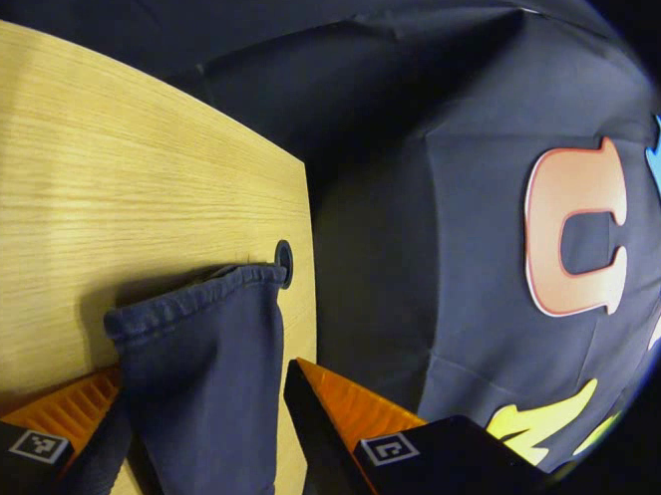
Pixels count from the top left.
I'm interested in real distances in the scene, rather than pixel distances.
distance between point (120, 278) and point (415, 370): 45.0 centimeters.
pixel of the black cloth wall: (436, 255)
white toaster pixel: Not found.
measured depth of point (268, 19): 34.6 centimeters.
